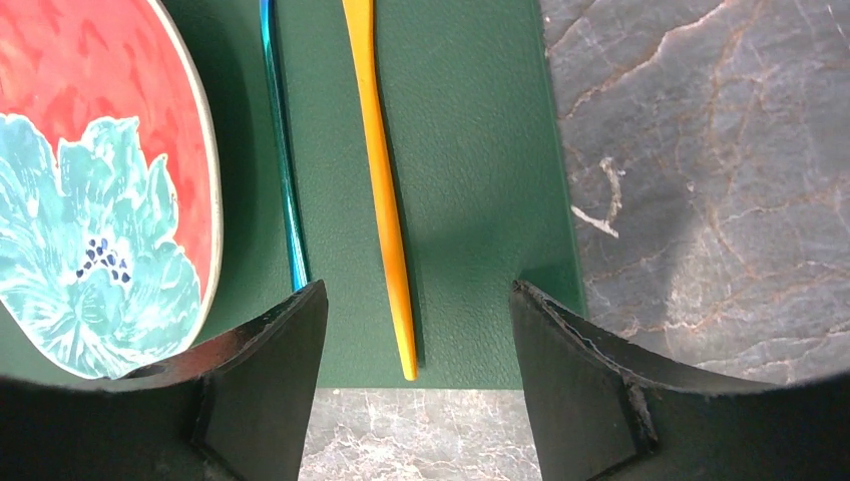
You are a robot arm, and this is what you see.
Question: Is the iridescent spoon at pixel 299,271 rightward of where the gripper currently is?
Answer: No.

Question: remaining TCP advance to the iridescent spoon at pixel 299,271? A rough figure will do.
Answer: 0.03 meters.

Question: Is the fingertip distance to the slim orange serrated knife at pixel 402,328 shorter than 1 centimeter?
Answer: No.

